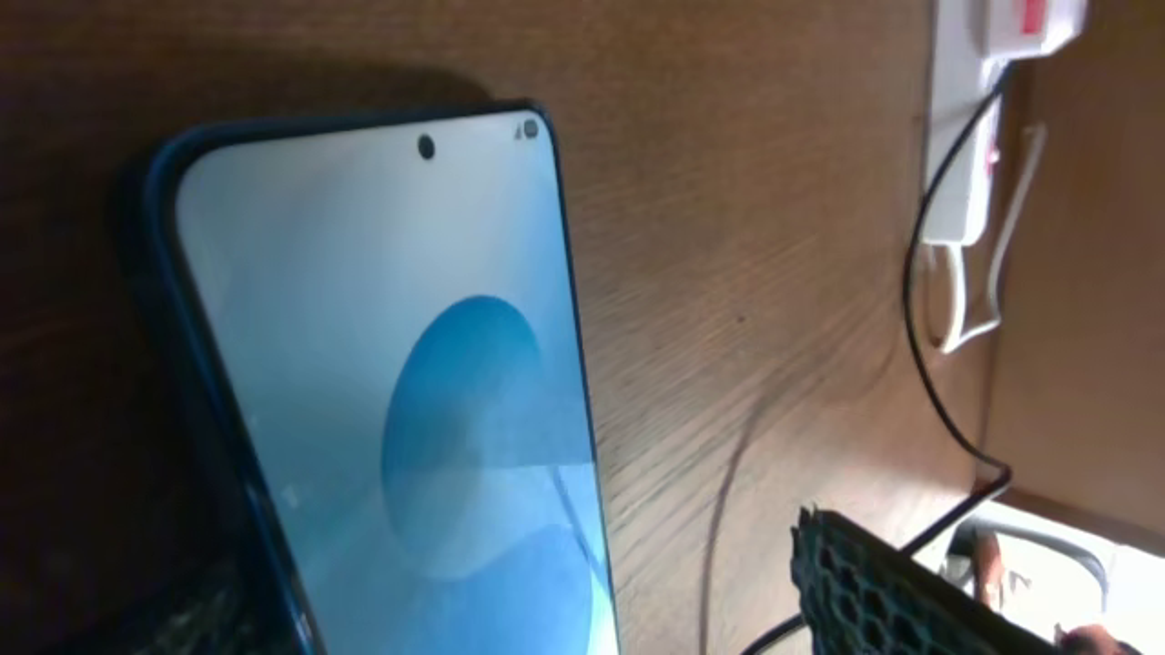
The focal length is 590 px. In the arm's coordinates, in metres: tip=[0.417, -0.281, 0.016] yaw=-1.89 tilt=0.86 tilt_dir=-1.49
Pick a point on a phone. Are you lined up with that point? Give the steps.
Phone: pixel (357, 244)
Where the gripper would land if it went straight down: (513, 506)
Error right in the picture ~ -0.028 m
Error up in the picture ~ 0.047 m
Picture right, in the arm's axes = (cos(yaw), sin(yaw)) = (cos(-1.89), sin(-1.89)) = (-0.314, -0.949)
Picture up, in the arm's axes = (-sin(yaw), cos(yaw)) = (0.949, -0.314)
Move = error right * picture right + error up * picture up = -0.028 * (-0.314, -0.949) + 0.047 * (0.949, -0.314) = (0.053, 0.012) m
Target = tip + move = (0.417, -0.281) + (0.053, 0.012) = (0.470, -0.269) m
Distance to move = sqrt(0.053**2 + 0.012**2) = 0.054 m
Lined up (within 0.02 m)? 0.054 >= 0.02, so no
